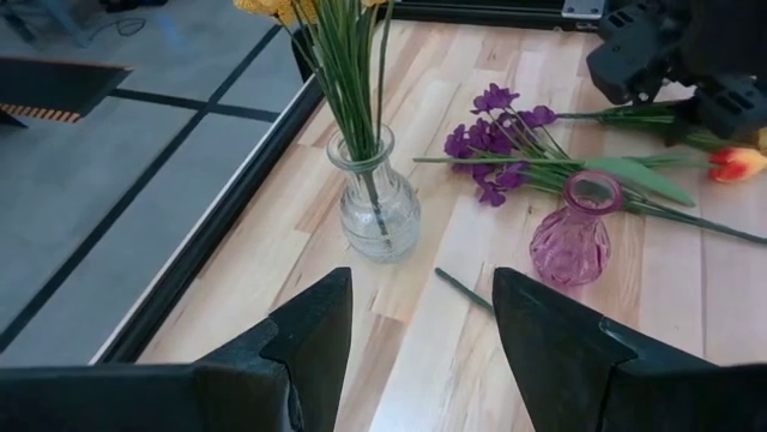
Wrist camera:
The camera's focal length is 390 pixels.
<question>which one's closer to the fingertips, the green leaf at x=624, y=168 or the yellow-orange tulip at x=741, y=162?</question>
<answer>The green leaf</answer>
<question>On the screen, to get to the yellow-orange tulip at x=741, y=162, which vertical direction does the small purple vase at x=571, y=240 need to take?</question>
<answer>Up</answer>
<question>left or right: the small purple vase at x=571, y=240 position relative to gripper in the image?</question>
<answer>Right</answer>
<question>If the gripper moves 3 inches straight forward, do its fingertips undershoot the position level with the small purple vase at x=571, y=240? True or false?</question>
<answer>True</answer>
